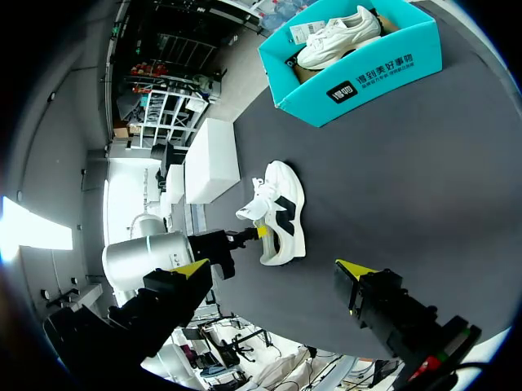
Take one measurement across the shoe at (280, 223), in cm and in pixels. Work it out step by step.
True span ≈ 24.3 cm
Edges: (257, 179), (298, 256)
Span in pixels = √((298 - 257)² + (256 - 179)²) = 87 px
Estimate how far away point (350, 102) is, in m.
0.313
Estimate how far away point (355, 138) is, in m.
0.347
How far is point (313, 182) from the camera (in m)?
0.440
